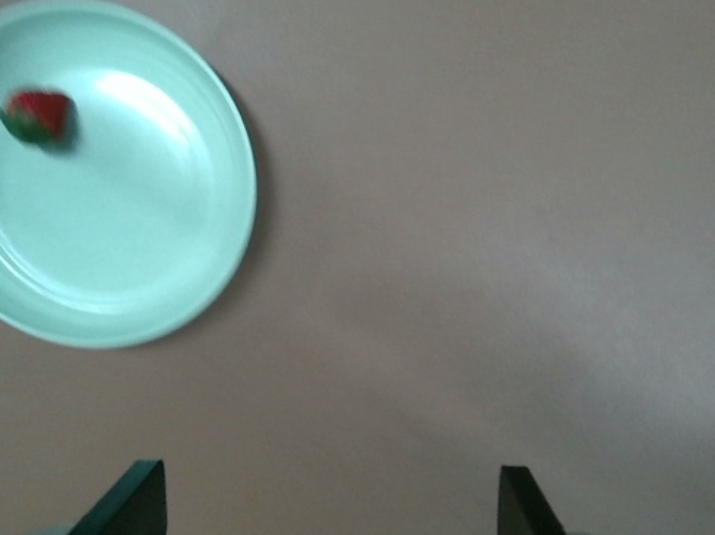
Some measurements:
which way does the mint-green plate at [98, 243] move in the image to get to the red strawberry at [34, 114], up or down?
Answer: up
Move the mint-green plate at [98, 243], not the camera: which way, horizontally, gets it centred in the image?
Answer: right
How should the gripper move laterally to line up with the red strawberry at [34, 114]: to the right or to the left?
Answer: left
